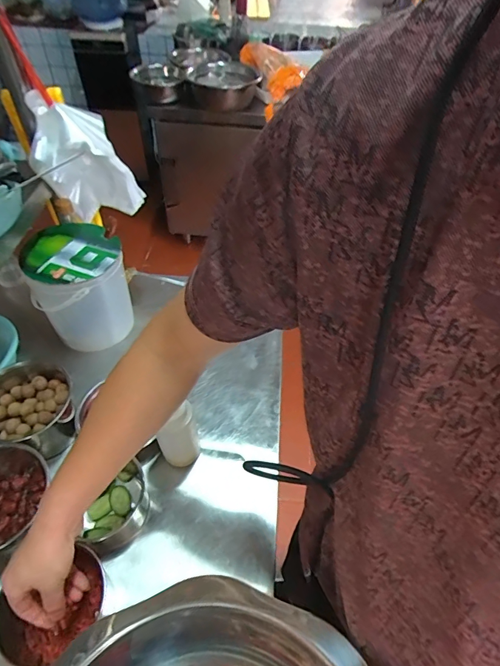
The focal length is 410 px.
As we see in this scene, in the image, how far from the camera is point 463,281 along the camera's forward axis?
0.198 m

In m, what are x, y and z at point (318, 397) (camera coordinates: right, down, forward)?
(0.057, 0.054, 0.337)

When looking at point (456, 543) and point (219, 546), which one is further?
point (219, 546)

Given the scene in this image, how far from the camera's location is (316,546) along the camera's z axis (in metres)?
0.470

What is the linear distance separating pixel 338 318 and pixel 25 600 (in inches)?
20.67

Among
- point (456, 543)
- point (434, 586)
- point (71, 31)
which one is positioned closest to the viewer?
point (456, 543)

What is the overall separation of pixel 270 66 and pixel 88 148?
1.211 metres

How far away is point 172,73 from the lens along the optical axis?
1.637m

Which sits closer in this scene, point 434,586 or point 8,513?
point 434,586

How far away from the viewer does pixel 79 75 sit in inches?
71.77

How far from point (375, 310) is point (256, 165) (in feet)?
0.382

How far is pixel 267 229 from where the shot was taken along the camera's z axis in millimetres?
258

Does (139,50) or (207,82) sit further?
(139,50)

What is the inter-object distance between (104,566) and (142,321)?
518 millimetres

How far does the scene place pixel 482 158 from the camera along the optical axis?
0.171 metres

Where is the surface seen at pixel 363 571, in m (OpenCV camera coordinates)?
(0.092, 0.194, 0.330)

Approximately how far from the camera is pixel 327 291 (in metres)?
0.260

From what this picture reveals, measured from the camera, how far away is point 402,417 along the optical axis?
0.803 feet

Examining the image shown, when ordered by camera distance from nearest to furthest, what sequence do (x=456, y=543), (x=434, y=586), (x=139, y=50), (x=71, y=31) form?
(x=456, y=543), (x=434, y=586), (x=71, y=31), (x=139, y=50)

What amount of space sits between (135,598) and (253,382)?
0.413 meters

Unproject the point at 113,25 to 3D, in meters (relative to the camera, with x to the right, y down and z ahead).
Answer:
(-0.576, -1.294, 1.708)

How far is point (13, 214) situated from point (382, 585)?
69.4 cm

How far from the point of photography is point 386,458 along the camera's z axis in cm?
26.4
